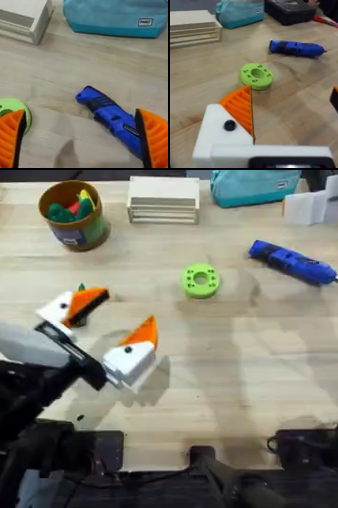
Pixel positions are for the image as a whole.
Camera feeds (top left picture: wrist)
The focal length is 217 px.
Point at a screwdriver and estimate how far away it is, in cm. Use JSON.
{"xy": [110, 115], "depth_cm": 41.6}
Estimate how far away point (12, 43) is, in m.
0.51
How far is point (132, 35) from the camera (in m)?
0.51
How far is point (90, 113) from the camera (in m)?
0.46
